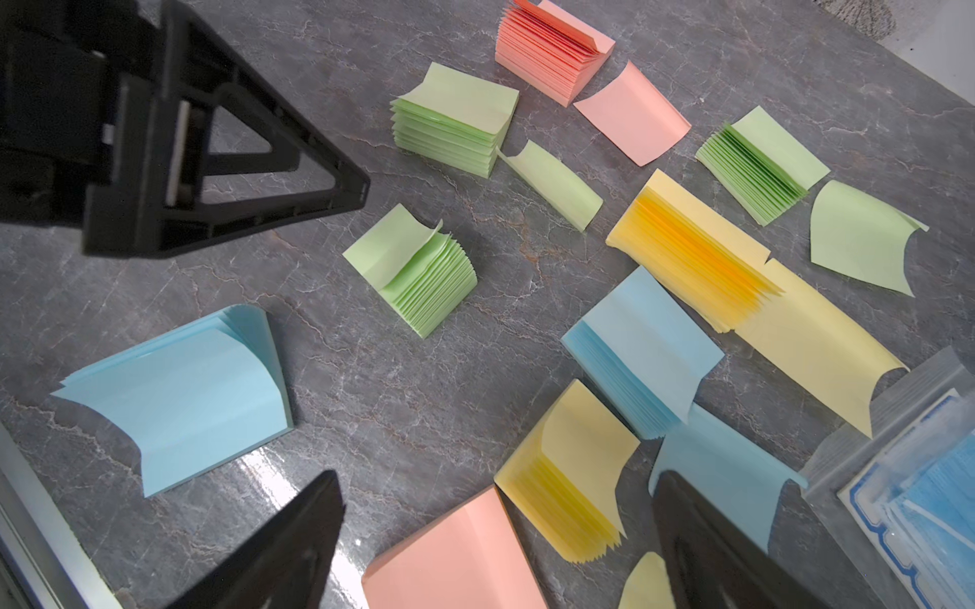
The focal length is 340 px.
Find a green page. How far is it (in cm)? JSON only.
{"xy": [861, 231], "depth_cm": 28.0}
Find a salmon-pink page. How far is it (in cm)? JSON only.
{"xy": [627, 110], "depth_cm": 30.5}
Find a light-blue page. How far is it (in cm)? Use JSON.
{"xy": [733, 472], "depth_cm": 22.0}
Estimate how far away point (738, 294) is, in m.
0.23
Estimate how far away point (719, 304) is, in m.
0.23
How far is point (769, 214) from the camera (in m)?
0.27
